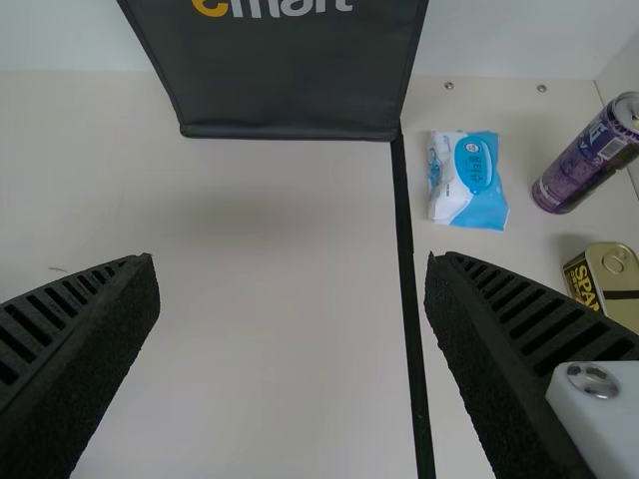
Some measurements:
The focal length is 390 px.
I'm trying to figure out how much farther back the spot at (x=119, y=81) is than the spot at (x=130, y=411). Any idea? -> 18.4 cm
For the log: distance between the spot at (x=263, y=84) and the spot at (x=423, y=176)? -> 23.4 cm
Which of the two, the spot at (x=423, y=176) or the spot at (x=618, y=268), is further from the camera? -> The spot at (x=423, y=176)
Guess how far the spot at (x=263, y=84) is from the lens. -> 45.2 cm
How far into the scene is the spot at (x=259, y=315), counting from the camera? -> 43.5 cm
